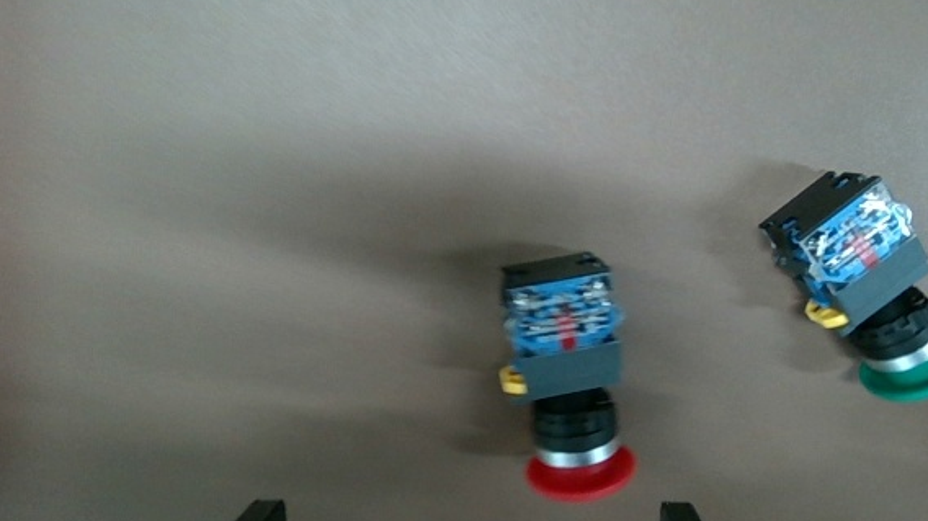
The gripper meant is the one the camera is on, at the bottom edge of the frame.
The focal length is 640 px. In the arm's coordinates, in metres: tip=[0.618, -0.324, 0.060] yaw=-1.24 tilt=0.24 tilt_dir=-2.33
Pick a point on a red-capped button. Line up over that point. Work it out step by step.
Red-capped button: at (564, 368)
Spot straight below the gripper: (464, 394)
Gap right in the image ≈ 0.031 m
Gap up in the image ≈ 0.021 m
Image right, in the arm's axes = (cos(yaw), sin(yaw)) = (cos(-1.24), sin(-1.24)) = (0.325, -0.946)
Image up, in the arm's axes = (-sin(yaw), cos(yaw)) = (0.946, 0.325)
Move = gap right * image right + gap up * image up = 0.031 * (0.325, -0.946) + 0.021 * (0.946, 0.325) = (0.030, -0.023) m
Target = tip + move = (0.618, -0.324) + (0.030, -0.023) = (0.648, -0.347) m
Distance to move = sqrt(0.030^2 + (-0.023)^2) = 0.038 m
Lined up before the move (within 0.02 m)? 0.038 >= 0.02, so no
